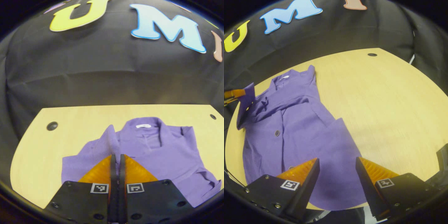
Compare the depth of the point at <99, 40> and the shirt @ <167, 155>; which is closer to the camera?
The shirt @ <167, 155>
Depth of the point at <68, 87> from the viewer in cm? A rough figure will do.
About 46 cm
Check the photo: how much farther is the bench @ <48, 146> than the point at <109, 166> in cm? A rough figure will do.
About 18 cm
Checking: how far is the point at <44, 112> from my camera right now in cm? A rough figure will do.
About 45 cm
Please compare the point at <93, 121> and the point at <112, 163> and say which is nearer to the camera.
The point at <112, 163>
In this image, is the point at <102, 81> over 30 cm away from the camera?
Yes
